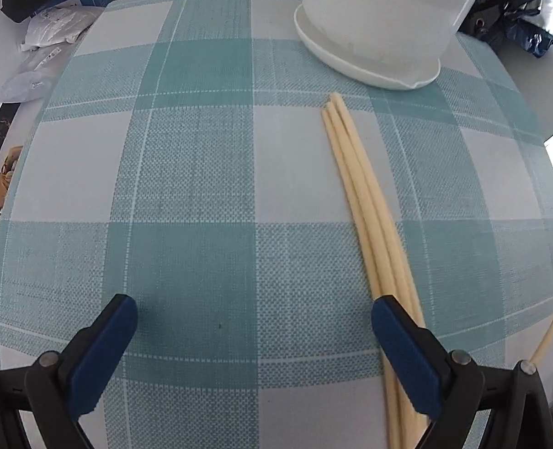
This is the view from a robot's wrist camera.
<question>Find the real distance, not the image one, between pixel x=461, y=68 and pixel x=339, y=143. Give it in cm.</question>
<answer>17.9</answer>
<question>How far does the camera sit from pixel x=227, y=128 (cm)?</question>
<answer>14.3</answer>
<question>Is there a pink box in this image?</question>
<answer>No</answer>
